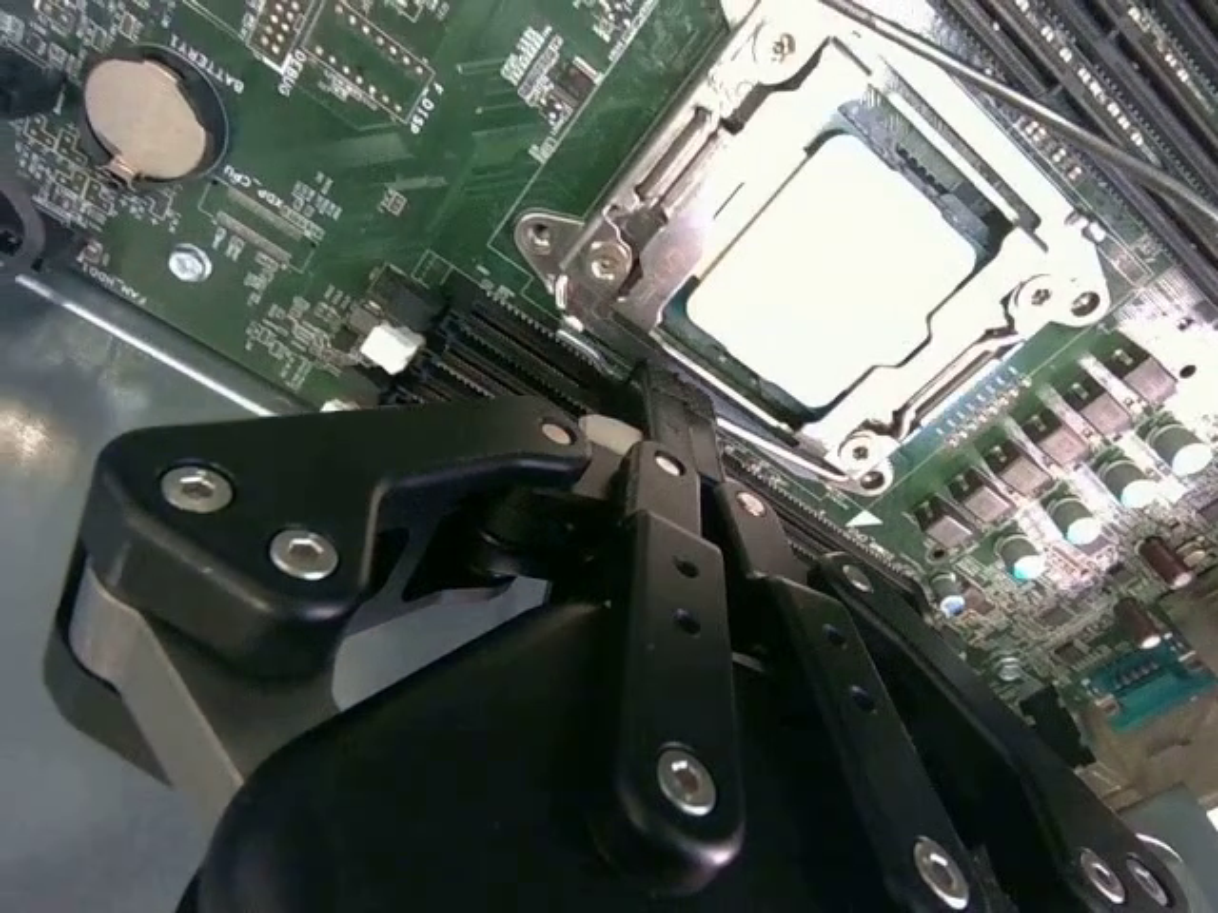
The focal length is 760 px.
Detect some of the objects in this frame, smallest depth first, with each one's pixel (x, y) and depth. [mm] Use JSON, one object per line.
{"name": "silver screw", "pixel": [687, 784], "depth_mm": 65}
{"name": "silver screw", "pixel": [935, 866], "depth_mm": 66}
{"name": "silver screw", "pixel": [301, 554], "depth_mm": 73}
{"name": "silver screw", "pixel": [191, 489], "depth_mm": 73}
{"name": "silver screw", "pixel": [1097, 872], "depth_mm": 80}
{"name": "silver screw", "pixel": [1140, 874], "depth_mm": 84}
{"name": "silver screw", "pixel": [558, 434], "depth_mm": 117}
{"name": "silver screw", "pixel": [783, 48], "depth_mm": 122}
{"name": "silver screw", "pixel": [604, 269], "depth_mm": 144}
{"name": "silver screw", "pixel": [189, 263], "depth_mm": 148}
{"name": "silver screw", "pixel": [859, 449], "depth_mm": 168}
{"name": "silver screw", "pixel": [1009, 668], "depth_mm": 213}

